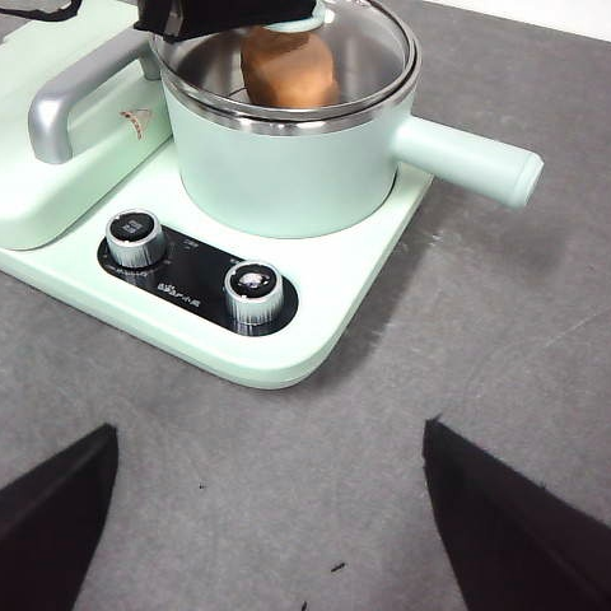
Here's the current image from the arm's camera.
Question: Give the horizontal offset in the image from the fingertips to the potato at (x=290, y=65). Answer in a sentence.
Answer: Measured sideways from the fingers, the position of the potato at (x=290, y=65) is 12 millimeters right.

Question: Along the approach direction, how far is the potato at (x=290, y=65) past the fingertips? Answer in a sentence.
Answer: Ignoring sideways offset, the potato at (x=290, y=65) is ahead of the fingertips along the approach axis by 268 millimeters.

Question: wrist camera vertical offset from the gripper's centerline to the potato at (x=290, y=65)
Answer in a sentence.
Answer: Seen from the wrist camera, the potato at (x=290, y=65) sits off the gripper axis vertically, at 80 millimeters up.

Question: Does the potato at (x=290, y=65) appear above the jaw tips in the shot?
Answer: Yes.

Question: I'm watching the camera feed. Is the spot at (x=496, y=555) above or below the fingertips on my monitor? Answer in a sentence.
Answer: The spot at (x=496, y=555) appears below the fingertips in the picture.

